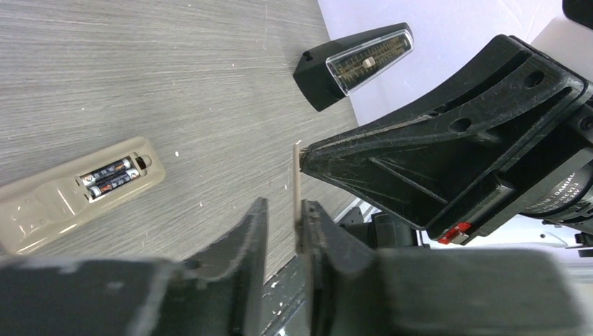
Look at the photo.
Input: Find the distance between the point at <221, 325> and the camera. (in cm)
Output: Approximately 5.9 centimetres
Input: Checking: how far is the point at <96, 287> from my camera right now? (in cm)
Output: Approximately 3.2 centimetres
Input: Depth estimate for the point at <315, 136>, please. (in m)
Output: Approximately 0.585 metres
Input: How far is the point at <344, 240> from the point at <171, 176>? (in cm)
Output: Approximately 27.6 centimetres
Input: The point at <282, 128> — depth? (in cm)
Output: Approximately 50.6 centimetres
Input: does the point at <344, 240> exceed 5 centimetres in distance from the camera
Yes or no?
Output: Yes
